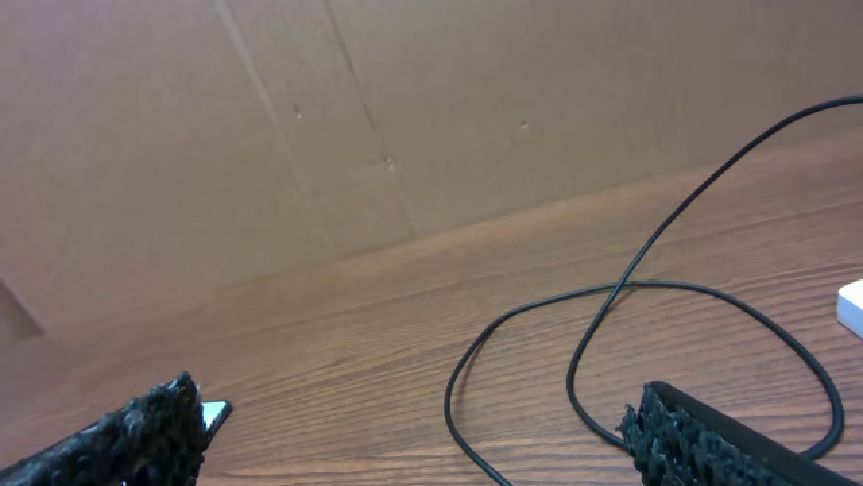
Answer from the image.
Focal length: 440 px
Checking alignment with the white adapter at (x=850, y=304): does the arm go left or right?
Hmm, right.
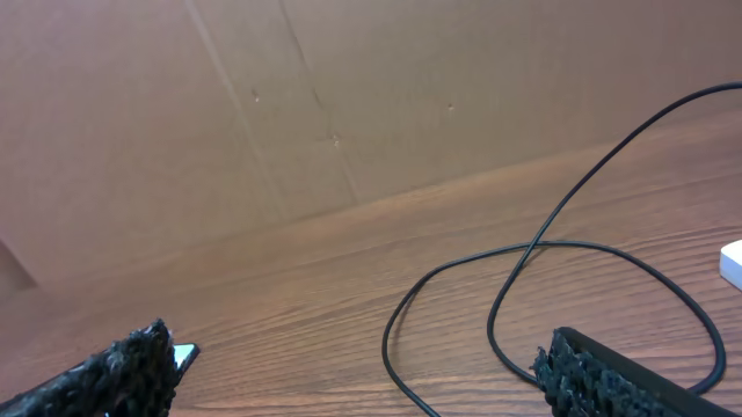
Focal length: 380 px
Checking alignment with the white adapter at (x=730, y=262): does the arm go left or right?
Hmm, right.
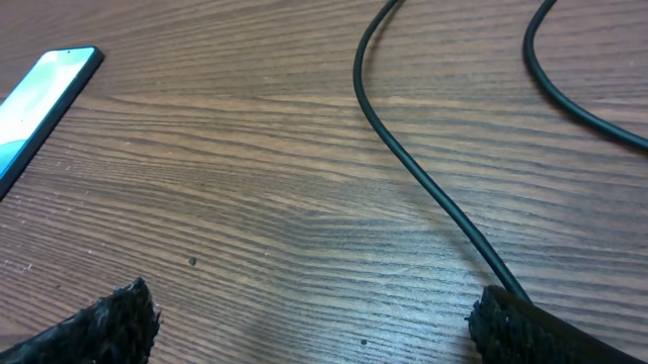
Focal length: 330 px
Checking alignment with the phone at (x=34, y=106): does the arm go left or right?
Hmm, left.
